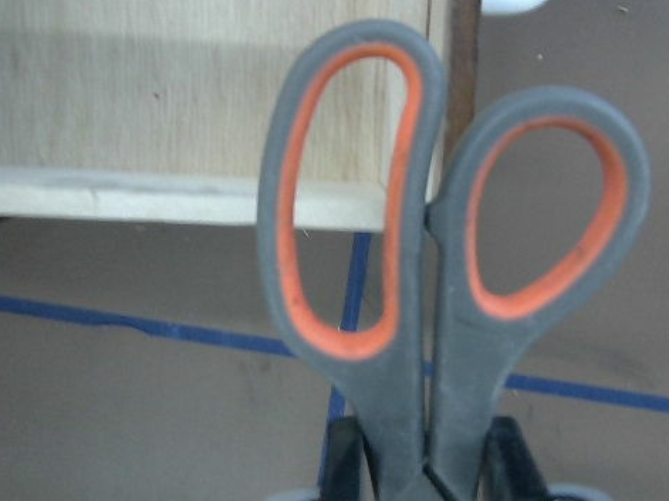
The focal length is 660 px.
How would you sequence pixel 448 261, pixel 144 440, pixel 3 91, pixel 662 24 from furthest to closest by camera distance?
pixel 144 440 → pixel 662 24 → pixel 3 91 → pixel 448 261

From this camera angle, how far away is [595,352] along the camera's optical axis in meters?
0.395

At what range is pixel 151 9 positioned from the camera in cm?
24.9

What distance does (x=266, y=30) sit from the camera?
252mm

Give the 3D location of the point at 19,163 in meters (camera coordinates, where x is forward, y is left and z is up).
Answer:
(0.260, 0.121, 0.034)

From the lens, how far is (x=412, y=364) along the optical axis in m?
0.139

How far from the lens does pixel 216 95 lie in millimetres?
257

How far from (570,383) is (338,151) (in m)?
0.233

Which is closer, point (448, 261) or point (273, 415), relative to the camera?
point (448, 261)

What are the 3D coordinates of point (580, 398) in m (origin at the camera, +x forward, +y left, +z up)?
(0.402, -0.151, -0.091)

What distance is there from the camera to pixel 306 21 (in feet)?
0.824

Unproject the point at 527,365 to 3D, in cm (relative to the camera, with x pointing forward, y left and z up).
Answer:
(40.0, -11.8, -7.0)

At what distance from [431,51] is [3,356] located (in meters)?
0.375

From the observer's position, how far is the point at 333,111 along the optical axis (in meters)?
0.259

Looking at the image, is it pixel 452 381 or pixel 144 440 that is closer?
pixel 452 381

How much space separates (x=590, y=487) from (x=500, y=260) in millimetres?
160

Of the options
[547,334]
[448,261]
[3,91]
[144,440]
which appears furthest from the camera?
[144,440]

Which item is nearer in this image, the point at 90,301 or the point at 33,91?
the point at 33,91

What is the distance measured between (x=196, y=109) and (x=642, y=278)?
0.278 m

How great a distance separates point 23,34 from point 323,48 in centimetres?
16.4

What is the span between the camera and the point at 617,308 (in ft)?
1.275

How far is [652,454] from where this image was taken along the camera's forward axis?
40.8 centimetres

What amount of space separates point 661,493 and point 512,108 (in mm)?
378
